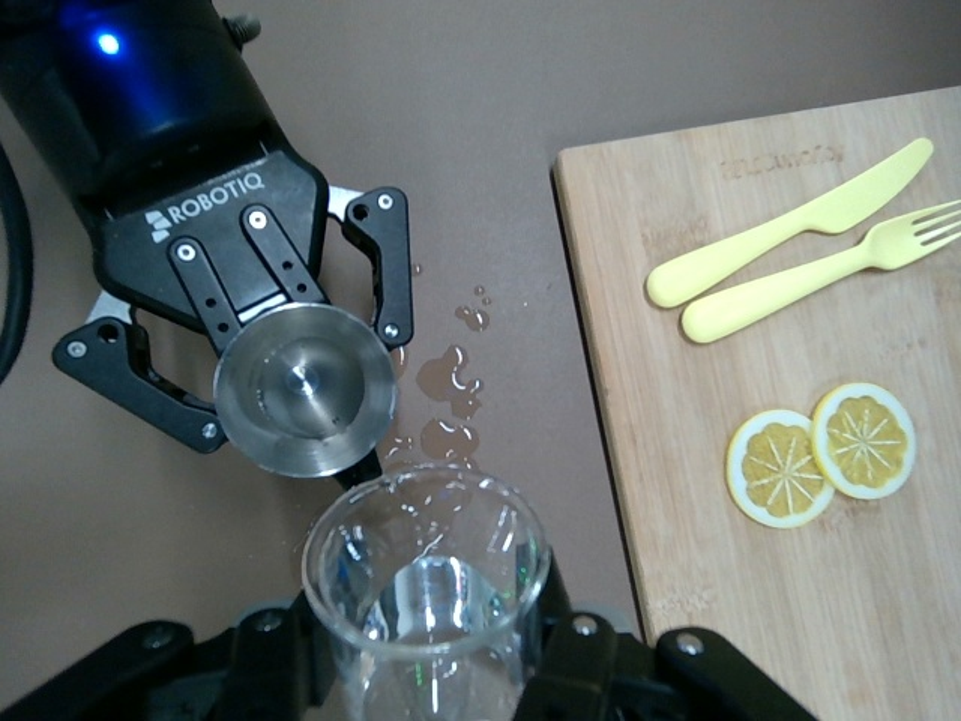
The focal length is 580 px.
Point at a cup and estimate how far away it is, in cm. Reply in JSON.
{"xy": [428, 559], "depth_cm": 14.3}
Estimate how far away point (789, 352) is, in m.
0.296
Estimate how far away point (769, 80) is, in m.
0.325
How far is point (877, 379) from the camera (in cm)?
29.8
